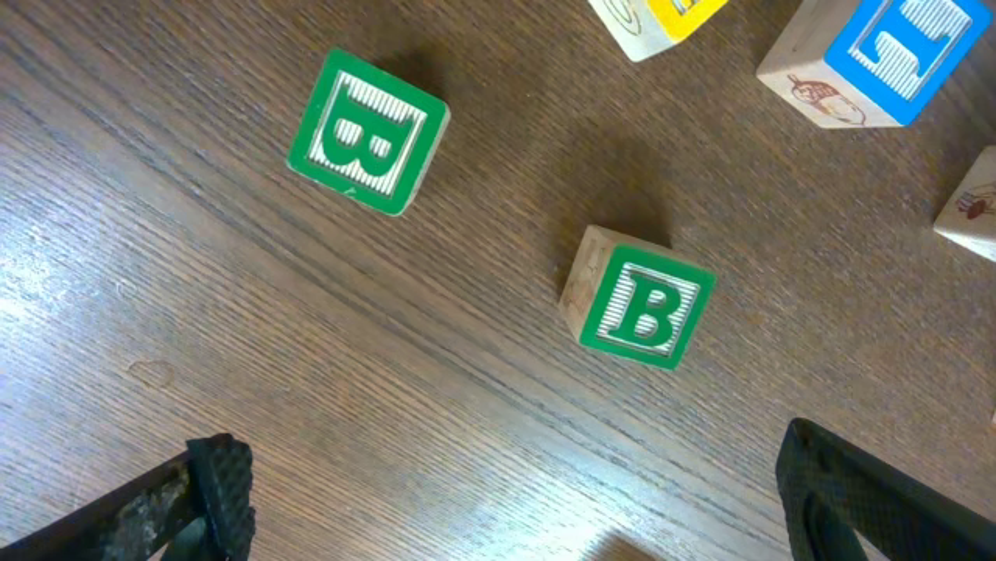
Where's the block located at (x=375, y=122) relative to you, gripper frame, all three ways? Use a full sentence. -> In the tool frame, the block located at (x=375, y=122) is offset from the fingertips by 3 cm left, 5 cm up and 5 cm forward.
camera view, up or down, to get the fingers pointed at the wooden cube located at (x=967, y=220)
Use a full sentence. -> For the fingers to point right at the wooden cube located at (x=967, y=220), the wrist-cam view says move up.
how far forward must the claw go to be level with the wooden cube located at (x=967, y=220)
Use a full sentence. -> Projected onto the approach axis, the distance from the fingertips to the wooden cube located at (x=967, y=220) comes to 8 cm.
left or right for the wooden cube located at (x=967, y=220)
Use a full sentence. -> The side of the gripper that the wooden cube located at (x=967, y=220) is on is the right.
